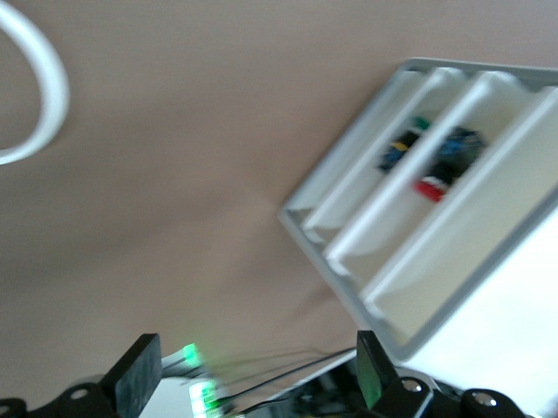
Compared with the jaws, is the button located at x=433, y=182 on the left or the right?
I'd say right.

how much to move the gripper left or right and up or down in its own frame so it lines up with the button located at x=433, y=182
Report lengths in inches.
Move 6.7 in to the right and 3.0 in up.

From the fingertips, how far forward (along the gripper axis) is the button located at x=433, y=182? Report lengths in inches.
Close to 7.9 in.

